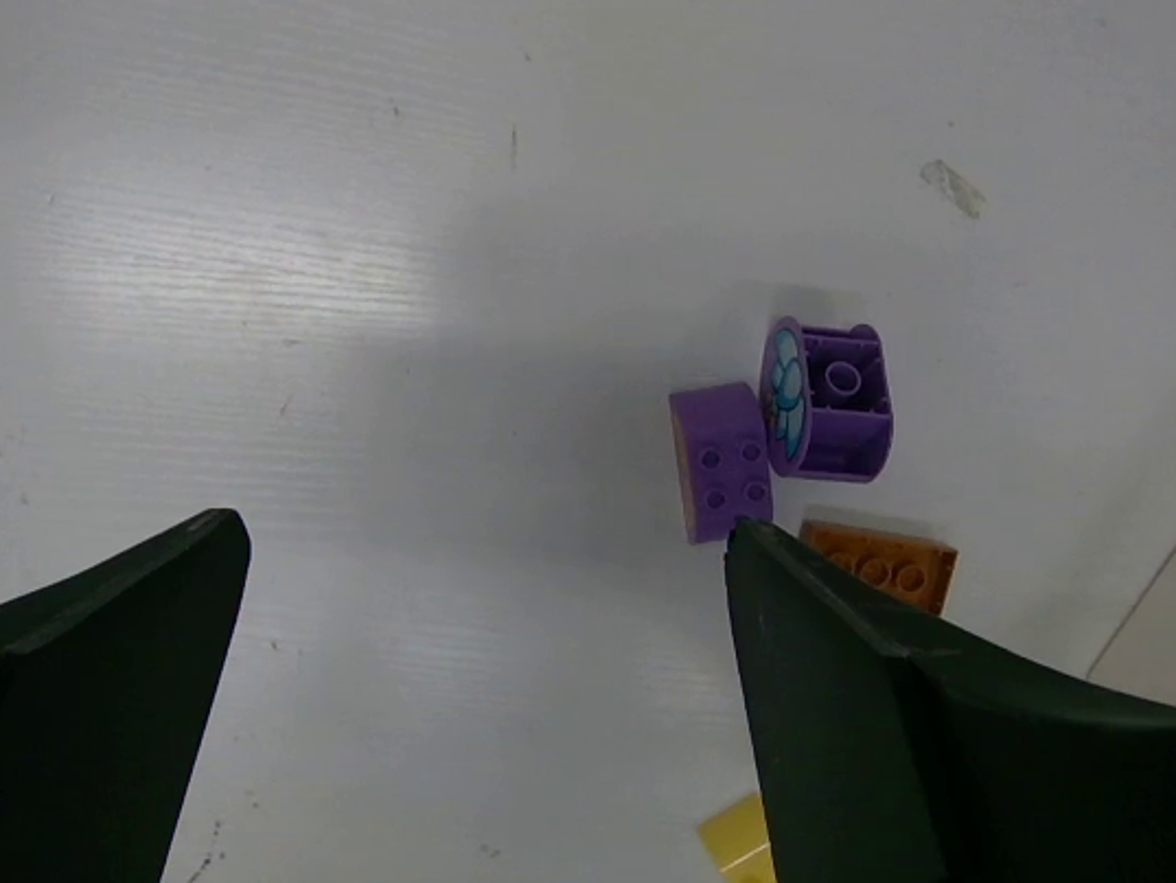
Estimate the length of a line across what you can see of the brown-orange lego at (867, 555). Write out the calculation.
Actual size ≈ 6.7 cm
Opposite edges: (801, 533), (948, 582)
Size in pixels = √((948 − 801)² + (582 − 533)²) = 155 px
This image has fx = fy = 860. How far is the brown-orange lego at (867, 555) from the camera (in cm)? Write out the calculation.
Distance = focal length × actual size / size in pixels = 860 × 6.7 / 155 = 37.2 cm
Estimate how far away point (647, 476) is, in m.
0.35
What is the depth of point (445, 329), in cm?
33.4
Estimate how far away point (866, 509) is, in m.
0.36
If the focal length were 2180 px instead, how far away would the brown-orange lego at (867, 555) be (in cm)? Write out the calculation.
Distance = focal length × actual size / size in pixels = 2180 × 6.7 / 155 = 94.2 cm
